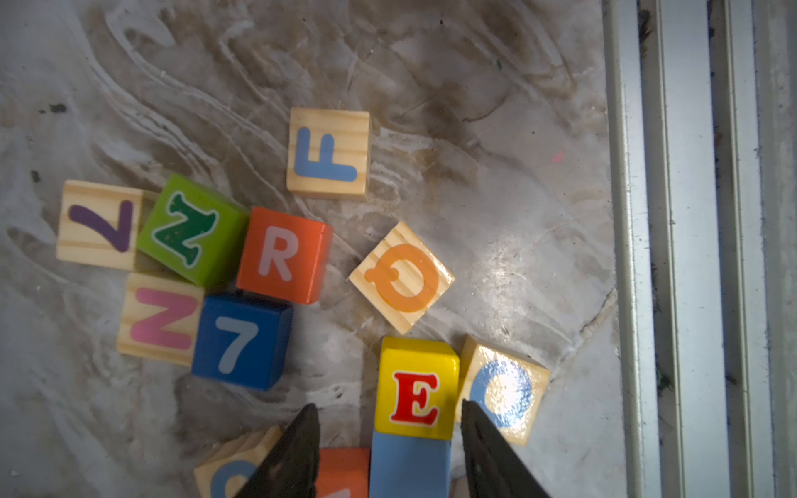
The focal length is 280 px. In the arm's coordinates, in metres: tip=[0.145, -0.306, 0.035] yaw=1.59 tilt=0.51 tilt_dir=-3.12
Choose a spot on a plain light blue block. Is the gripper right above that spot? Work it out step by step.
Plain light blue block: at (411, 462)
Where the gripper would land: (394, 409)
Gap right in the image ≈ 0.007 m
Gap up in the image ≈ -0.020 m
Image right, in the arm's axes = (cos(yaw), sin(yaw)) = (cos(1.59), sin(1.59)) = (-0.019, 1.000)
Image up, in the arm's axes = (-sin(yaw), cos(yaw)) = (-1.000, -0.019)
Move = gap right · image right + gap up · image up = 0.007 · (-0.019, 1.000) + (-0.020) · (-1.000, -0.019) = (0.020, 0.007) m
Goal = tip + move = (0.145, -0.306) + (0.020, 0.007) = (0.165, -0.299) m
Distance to move = √(0.020² + 0.007²) = 0.021 m
Lined up (within 0.02 m)? 0.021 ≥ 0.02, so no
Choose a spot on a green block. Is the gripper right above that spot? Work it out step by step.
Green block: at (192, 235)
Where the gripper would land: (394, 409)
Gap right in the image ≈ -0.072 m
Gap up in the image ≈ 0.059 m
Image right, in the arm's axes = (cos(yaw), sin(yaw)) = (cos(1.59), sin(1.59)) = (-0.019, 1.000)
Image up, in the arm's axes = (-sin(yaw), cos(yaw)) = (-1.000, -0.019)
Move = gap right · image right + gap up · image up = -0.072 · (-0.019, 1.000) + 0.059 · (-1.000, -0.019) = (-0.058, -0.073) m
Goal = tip + move = (0.145, -0.306) + (-0.058, -0.073) = (0.087, -0.379) m
Distance to move = √((-0.058)² + (-0.073)²) = 0.093 m
Lined up (within 0.02 m)? 0.093 ≥ 0.02, so no
